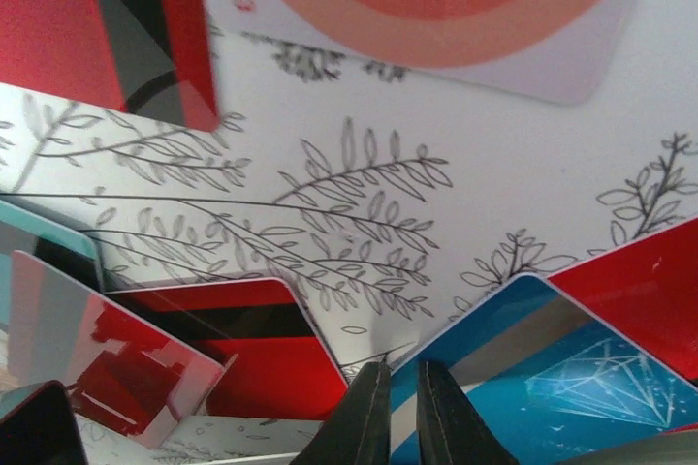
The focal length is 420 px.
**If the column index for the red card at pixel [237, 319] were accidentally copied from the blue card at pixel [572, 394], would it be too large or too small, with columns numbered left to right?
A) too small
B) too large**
B)

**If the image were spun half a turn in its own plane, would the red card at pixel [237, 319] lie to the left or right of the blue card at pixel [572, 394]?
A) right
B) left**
A)

